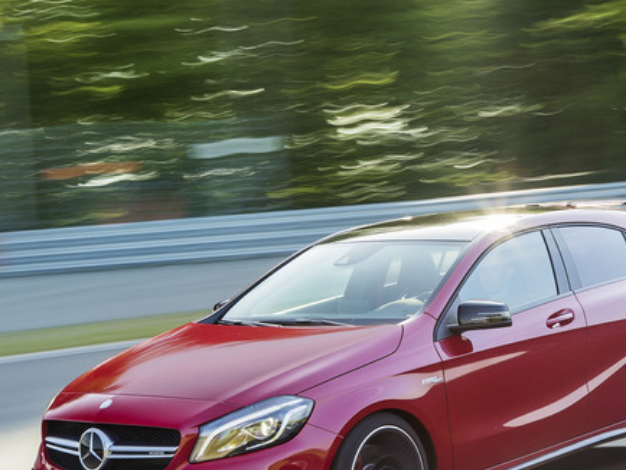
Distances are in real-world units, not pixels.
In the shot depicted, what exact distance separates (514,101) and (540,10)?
6.89ft

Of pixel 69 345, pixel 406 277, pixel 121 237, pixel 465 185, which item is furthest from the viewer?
pixel 465 185

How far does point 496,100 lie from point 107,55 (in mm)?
7319

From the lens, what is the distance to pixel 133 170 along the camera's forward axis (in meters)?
21.1

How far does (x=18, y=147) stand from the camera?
2119 cm

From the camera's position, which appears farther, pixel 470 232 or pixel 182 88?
pixel 182 88

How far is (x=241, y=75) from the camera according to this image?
27.8 metres

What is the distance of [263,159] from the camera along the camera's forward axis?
22.0m

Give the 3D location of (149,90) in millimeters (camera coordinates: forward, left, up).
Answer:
(27787, 2914, 2583)

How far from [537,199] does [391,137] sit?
4542mm

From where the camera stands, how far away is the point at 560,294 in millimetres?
7441

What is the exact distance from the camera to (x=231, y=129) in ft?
72.5

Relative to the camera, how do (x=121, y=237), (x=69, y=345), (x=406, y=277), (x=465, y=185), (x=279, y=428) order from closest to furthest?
1. (x=279, y=428)
2. (x=406, y=277)
3. (x=69, y=345)
4. (x=121, y=237)
5. (x=465, y=185)

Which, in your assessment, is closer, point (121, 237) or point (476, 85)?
point (121, 237)

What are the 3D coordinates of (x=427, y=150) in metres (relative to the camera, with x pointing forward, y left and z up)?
(28.06, -2.13, 1.56)

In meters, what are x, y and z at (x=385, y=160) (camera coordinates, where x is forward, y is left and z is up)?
(27.59, -1.33, 1.35)

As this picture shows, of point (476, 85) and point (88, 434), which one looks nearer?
point (88, 434)

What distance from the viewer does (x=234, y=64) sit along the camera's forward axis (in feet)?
91.3

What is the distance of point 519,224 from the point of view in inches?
299

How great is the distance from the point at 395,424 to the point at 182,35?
22006mm

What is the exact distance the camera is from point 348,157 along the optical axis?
26977 millimetres

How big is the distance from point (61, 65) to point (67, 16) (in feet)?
2.89

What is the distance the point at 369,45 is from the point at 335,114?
69.9 inches
